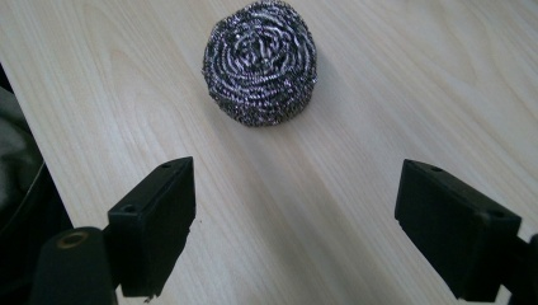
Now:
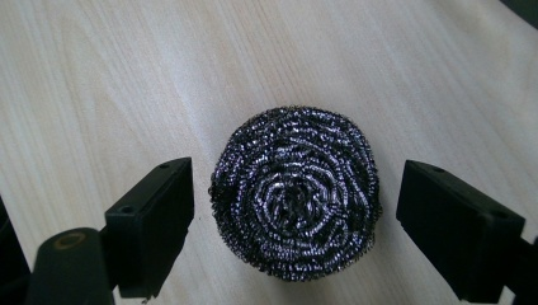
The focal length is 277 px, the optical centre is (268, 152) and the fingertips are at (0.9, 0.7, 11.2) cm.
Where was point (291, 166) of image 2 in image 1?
[254, 29]
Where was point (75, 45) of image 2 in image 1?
[94, 20]
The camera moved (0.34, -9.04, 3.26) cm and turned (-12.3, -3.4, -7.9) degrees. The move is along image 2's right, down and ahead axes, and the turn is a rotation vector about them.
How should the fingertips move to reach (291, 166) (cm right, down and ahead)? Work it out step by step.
In image 1: (254, 29)
Lens distortion: small
Corrected for the turn = (254, 29) rotated by (12.3, 3.4, 7.9) degrees = (293, -51)
Parallax in y = -51 - 166 = -217 px
Pixels from centre = -51 - 152 = -203 px
Depth = (focal length · move down - pixels from centre · move ahead) / parallax = (277 · (-9.04) - (-203) · 3.26) / (-217) = (-2504.08 - (-661.78)) / (-217) = -1842.3 / (-217) = 8.5 cm
Right of the camera = (x - centre x) · depth / focal length = (291 - 268) · 8.5 / 277 = 0.7 cm
Down from the camera = (y - centre y) · depth / focal length = (166 - 152) · 8.5 / 277 = 0.4 cm
From the fingertips = (right, down, depth) - fingertips = (0.7, 0.4, 8.5) - (0.9, 0.7, 11.2) = (-0.2, -0.3, -2.7) cm
Between the fingers? maybe
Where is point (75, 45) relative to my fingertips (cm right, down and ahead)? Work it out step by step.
In image 1: (94, 20)
Lens distortion: small
Corrected for the turn = (94, 20) rotated by (12.3, 3.4, 7.9) degrees = (118, -82)
Parallax in y = -82 - 45 = -127 px
Pixels from centre = -82 - 152 = -234 px
Depth = (focal length · move down - pixels from centre · move ahead) / parallax = (277 · (-9.04) - (-234) · 3.26) / (-127) = (-2504.08 - (-762.84)) / (-127) = -1741.24 / (-127) = 13.7 cm
Right of the camera ≈ -9.7 cm
Down from the camera ≈ -5.4 cm
From the fingertips = (right, down, depth) - fingertips = (-9.7, -5.4, 13.7) - (0.9, 0.7, 11.2) = (-10.6, -6.1, 2.5) cm
Between the fingers? no
